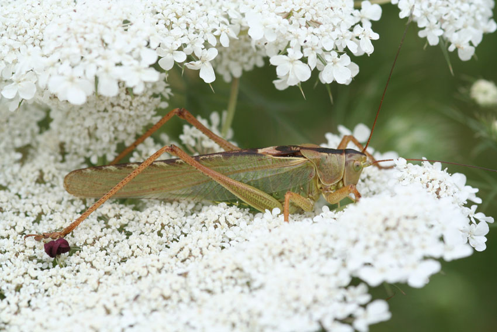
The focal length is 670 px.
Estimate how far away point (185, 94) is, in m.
0.103
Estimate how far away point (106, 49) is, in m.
0.074
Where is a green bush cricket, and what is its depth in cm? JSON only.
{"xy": [229, 174], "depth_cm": 8.9}
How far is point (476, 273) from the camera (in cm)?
10.3
